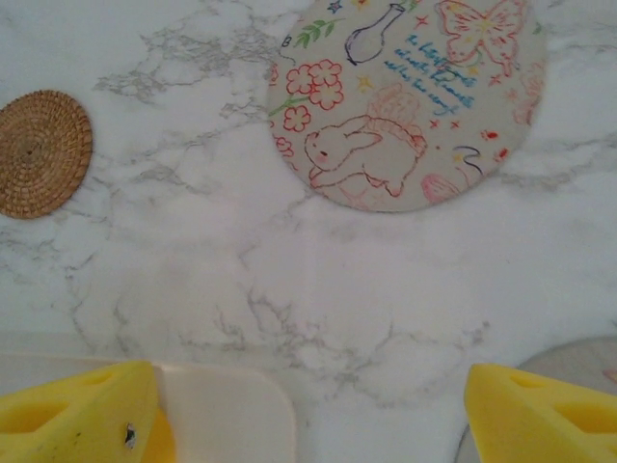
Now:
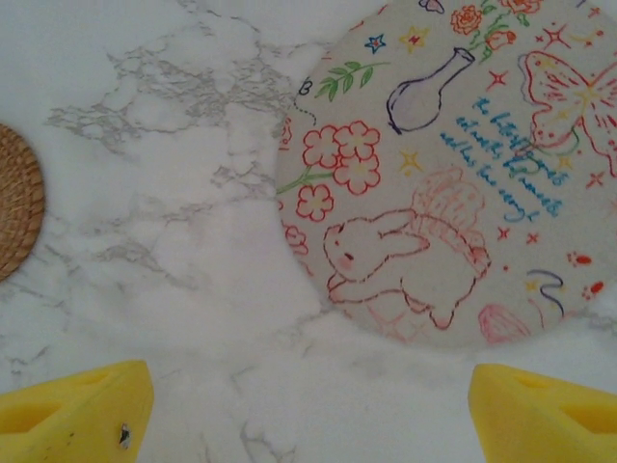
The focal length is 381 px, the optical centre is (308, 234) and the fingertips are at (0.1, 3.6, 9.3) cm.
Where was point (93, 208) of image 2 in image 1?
[130, 145]
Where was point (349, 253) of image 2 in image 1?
[323, 151]
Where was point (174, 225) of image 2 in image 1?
[193, 149]
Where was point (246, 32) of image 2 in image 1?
[242, 10]
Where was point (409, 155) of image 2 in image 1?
[363, 79]
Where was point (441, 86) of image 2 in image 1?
[382, 30]
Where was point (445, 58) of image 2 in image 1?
[384, 11]
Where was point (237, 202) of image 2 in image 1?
[239, 126]
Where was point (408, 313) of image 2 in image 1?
[369, 188]
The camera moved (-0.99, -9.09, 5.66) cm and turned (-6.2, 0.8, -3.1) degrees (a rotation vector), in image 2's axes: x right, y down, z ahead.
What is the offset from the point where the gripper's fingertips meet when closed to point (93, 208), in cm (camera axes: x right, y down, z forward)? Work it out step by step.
Match in image 1: (130, 145)
Lens distortion: small
Corrected for the turn = (130, 145) rotated by (6.2, -0.8, 3.1) degrees = (124, 89)
Shift in y = 89 − 208 = -119 px
Pixels from centre = 89 − 234 = -145 px
Depth = (focal length × move down − pixels from centre × move ahead) / shift = (381 × (-9.09) − (-145) × 5.66) / (-119) = (-3463.29 − (-820.7)) / (-119) = -2642.59 / (-119) = 22.2 cm
Right of the camera = (x − centre x) × depth / focal length = (93 − 308) × 22.2 / 381 = -12.5 cm
Down from the camera = (y − centre y) × depth / focal length = (208 − 234) × 22.2 / 381 = -1.5 cm
Offset = (right, down, depth) − fingertips = (-12.5, -1.5, 22.2) − (0.1, 3.6, 9.3) = (-12.6, -5.1, 12.9) cm
Between the fingers? no
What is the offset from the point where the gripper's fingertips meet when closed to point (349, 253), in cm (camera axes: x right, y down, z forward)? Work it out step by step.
Match in image 1: (323, 151)
Lens distortion: small
Corrected for the turn = (323, 151) rotated by (6.2, -0.8, 3.1) degrees = (324, 108)
Shift in y = 108 − 253 = -145 px
Pixels from centre = 108 − 234 = -126 px
Depth = (focal length × move down − pixels from centre × move ahead) / shift = (381 × (-9.09) − (-126) × 5.66) / (-145) = (-3463.29 − (-713.16)) / (-145) = -2750.13 / (-145) = 19.0 cm
Right of the camera = (x − centre x) × depth / focal length = (349 − 308) × 19.0 / 381 = 2.0 cm
Down from the camera = (y − centre y) × depth / focal length = (253 − 234) × 19.0 / 381 = 0.9 cm
Offset = (right, down, depth) − fingertips = (2.0, 0.9, 19.0) − (0.1, 3.6, 9.3) = (1.9, -2.7, 9.7) cm
Between the fingers? no
